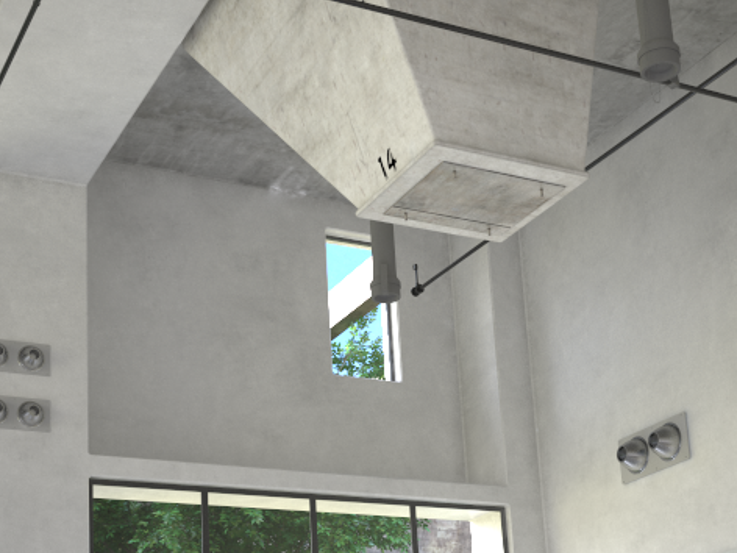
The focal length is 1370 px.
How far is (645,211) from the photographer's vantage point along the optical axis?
45.5ft

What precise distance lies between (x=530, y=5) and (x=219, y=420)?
6115 millimetres

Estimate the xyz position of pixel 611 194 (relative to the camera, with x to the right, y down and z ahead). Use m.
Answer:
(2.52, -0.83, 14.44)

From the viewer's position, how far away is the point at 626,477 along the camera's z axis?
13420 millimetres

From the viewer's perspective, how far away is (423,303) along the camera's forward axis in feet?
52.2

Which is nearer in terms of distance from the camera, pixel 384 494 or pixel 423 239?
pixel 384 494

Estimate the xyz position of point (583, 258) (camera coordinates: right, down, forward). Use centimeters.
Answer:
(228, -18, 1471)

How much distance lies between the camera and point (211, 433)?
14.1 metres

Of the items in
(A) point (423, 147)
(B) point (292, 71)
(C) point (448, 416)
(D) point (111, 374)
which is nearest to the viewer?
(A) point (423, 147)

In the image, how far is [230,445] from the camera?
14102 millimetres

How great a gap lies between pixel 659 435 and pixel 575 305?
2.30 m

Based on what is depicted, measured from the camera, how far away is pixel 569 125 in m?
9.52

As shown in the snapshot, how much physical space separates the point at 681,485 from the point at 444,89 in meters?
5.37

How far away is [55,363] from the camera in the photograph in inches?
501

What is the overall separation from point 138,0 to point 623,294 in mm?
5775

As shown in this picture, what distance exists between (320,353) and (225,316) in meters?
1.14

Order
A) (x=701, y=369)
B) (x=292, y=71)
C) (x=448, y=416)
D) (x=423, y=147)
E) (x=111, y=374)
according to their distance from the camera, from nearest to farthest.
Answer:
(x=423, y=147), (x=292, y=71), (x=701, y=369), (x=111, y=374), (x=448, y=416)

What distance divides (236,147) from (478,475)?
4.38m

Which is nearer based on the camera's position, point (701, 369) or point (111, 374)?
point (701, 369)

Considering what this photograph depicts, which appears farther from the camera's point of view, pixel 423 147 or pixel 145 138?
pixel 145 138

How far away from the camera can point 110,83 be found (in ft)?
39.1

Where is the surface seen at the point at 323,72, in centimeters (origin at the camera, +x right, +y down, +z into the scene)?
(-31, -140, 991)

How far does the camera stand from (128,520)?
32.3m
